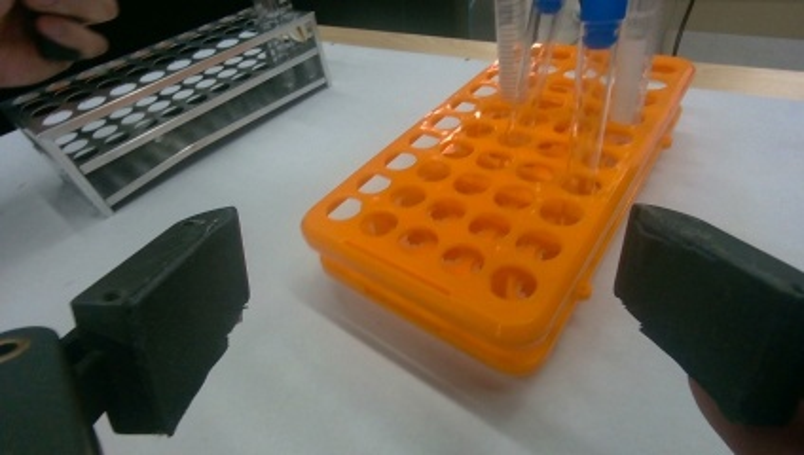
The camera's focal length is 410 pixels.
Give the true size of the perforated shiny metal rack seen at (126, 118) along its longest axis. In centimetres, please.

24.2 centimetres

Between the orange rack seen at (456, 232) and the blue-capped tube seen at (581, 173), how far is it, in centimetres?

6.8 centimetres

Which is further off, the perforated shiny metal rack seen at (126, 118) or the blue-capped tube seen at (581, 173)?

The perforated shiny metal rack

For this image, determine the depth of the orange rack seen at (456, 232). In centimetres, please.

17.9 centimetres

